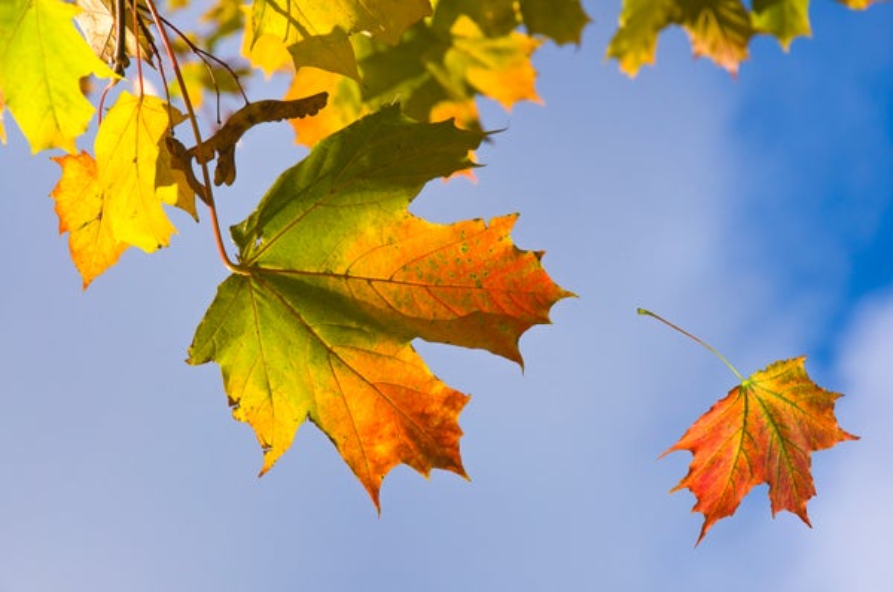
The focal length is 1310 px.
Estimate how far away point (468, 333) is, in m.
0.469
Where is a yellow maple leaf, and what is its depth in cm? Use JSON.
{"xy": [134, 170], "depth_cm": 50.2}
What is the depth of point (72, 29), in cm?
49.4
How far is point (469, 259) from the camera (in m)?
0.469
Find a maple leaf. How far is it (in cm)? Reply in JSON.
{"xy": [365, 299], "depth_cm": 47.8}
